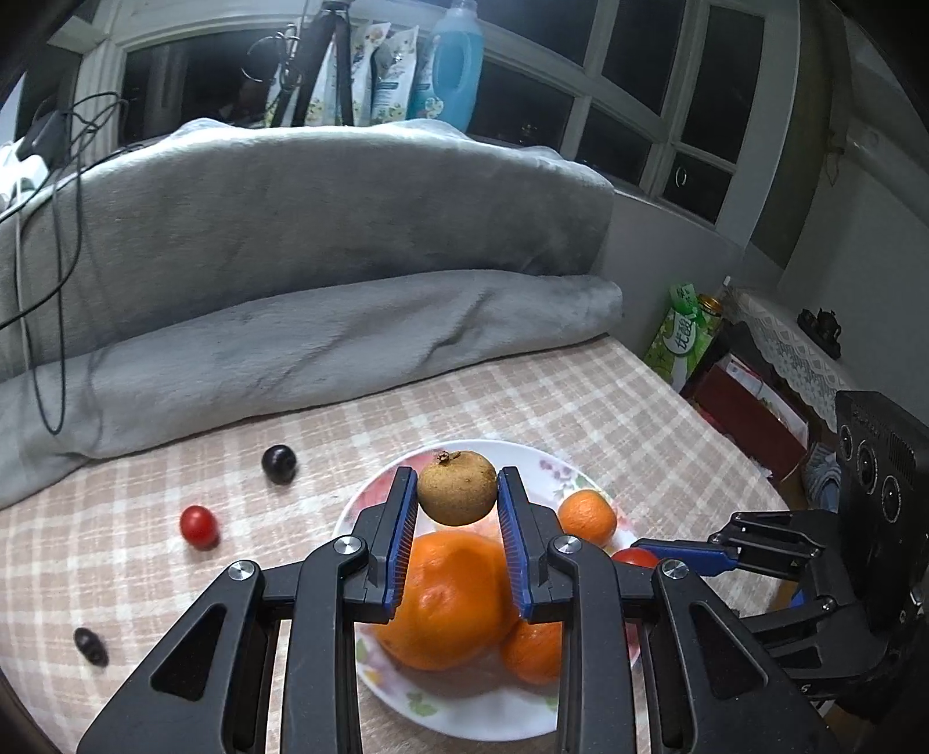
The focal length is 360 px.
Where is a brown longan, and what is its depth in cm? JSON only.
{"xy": [457, 488], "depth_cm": 10.9}
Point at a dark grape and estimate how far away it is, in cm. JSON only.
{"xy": [279, 463], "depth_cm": 20.3}
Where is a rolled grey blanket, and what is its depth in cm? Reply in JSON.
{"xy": [326, 343], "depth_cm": 25.8}
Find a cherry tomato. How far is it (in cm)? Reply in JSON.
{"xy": [199, 526], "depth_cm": 15.3}
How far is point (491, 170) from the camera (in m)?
0.274
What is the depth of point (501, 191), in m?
0.293
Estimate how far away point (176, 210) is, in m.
0.159
